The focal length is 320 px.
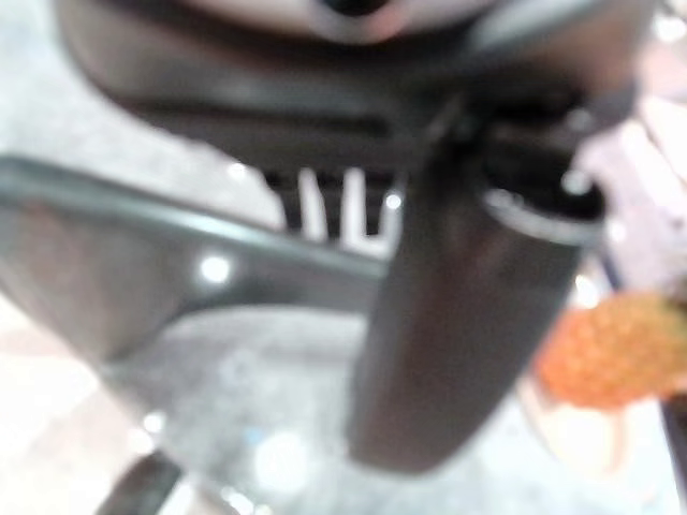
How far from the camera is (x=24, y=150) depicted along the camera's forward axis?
425mm

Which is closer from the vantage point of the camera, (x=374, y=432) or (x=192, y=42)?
(x=192, y=42)

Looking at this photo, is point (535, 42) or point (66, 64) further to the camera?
point (66, 64)

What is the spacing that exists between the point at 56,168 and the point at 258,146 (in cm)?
18.8

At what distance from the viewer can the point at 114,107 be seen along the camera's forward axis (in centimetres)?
5.7

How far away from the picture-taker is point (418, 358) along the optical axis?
63 mm

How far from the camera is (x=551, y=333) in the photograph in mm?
54

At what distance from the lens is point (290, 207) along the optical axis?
0.411 feet

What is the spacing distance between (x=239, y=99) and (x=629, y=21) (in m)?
0.055

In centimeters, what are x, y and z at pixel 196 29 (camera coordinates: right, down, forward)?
(-2.1, -3.2, 4.3)

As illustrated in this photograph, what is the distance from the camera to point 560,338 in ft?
0.865

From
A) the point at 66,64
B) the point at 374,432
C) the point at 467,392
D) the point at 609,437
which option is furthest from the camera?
the point at 66,64

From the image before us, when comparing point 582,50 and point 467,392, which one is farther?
point 467,392

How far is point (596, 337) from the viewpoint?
244mm

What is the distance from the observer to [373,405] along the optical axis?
82 mm

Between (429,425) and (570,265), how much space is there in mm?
50

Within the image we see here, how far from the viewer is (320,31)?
4.3cm

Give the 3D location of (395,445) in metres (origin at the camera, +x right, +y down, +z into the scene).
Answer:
(0.010, 0.047, 0.087)

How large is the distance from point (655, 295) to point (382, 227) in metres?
0.219

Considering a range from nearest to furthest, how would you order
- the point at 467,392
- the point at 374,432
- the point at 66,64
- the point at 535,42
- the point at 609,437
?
the point at 535,42, the point at 467,392, the point at 374,432, the point at 609,437, the point at 66,64

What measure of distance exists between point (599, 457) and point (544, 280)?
1.056 feet

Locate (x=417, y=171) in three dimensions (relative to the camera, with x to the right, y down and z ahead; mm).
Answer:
(10, -18, 59)

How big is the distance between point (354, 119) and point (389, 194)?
0.068m
